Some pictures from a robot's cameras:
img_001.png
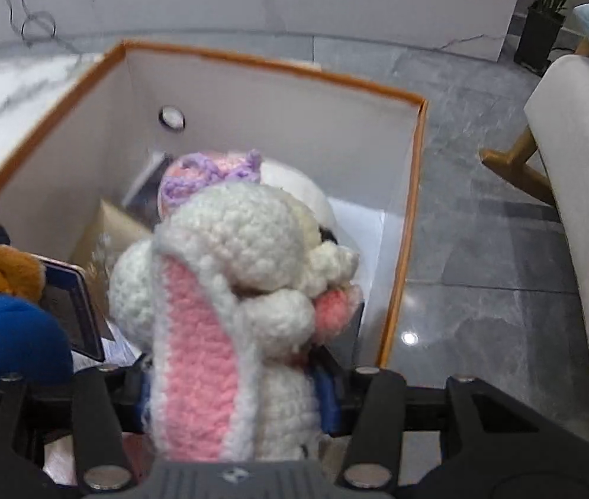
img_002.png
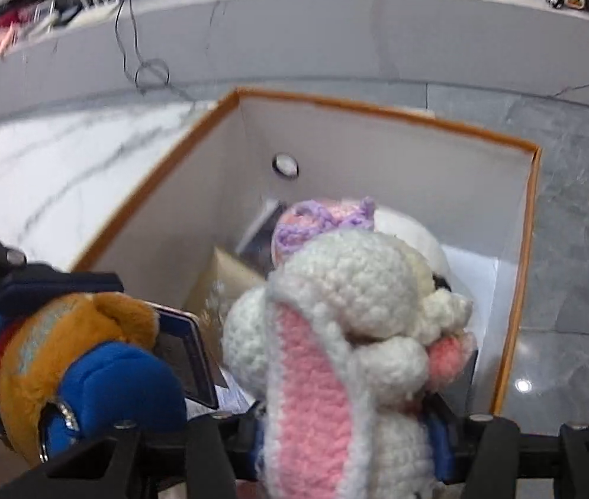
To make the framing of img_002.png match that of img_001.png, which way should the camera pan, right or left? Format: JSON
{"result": "right"}
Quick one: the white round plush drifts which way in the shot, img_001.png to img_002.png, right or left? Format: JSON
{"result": "right"}
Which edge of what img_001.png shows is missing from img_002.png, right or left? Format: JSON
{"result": "right"}
